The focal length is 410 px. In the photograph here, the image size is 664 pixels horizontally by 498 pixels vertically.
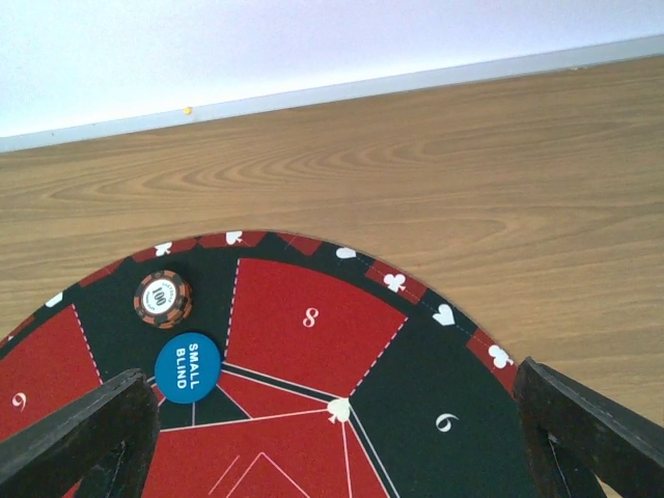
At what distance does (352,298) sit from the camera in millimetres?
290

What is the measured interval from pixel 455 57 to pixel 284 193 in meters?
0.21

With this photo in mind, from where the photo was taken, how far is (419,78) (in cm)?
37.1

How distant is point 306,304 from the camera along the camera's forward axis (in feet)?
0.96

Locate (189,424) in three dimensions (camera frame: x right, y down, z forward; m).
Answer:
(-0.097, 0.118, 0.272)

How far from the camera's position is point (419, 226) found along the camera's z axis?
305 millimetres

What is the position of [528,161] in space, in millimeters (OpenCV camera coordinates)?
(152, -69, 314)

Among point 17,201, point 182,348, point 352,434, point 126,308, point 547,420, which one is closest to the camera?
point 547,420

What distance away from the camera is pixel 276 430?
0.26m

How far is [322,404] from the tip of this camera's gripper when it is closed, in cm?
18.3

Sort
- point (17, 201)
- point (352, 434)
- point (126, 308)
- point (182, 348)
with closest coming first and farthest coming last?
1. point (352, 434)
2. point (182, 348)
3. point (126, 308)
4. point (17, 201)

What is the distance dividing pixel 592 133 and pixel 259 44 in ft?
0.92

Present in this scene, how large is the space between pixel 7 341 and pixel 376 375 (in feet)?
0.95

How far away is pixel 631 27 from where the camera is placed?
1.160ft

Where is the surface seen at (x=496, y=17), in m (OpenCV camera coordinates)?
(0.138, -0.198, 0.340)

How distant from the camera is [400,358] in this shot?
26.9 cm

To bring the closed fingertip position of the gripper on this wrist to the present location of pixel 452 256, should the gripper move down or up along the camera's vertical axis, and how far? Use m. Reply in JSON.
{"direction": "up", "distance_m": 0.028}

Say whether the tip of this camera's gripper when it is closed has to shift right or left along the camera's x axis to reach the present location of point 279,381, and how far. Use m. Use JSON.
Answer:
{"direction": "left", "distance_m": 0.037}

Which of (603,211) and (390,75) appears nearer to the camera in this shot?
(603,211)

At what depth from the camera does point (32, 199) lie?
0.37 m

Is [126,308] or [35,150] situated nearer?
[126,308]

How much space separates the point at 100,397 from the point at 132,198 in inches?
12.47

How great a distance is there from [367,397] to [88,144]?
1.139 feet

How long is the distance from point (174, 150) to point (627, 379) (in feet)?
1.27

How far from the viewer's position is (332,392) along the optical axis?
0.876ft

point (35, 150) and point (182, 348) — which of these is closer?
point (182, 348)

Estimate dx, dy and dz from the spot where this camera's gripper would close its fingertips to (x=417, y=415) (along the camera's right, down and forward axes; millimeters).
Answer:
(52, 71, 159)
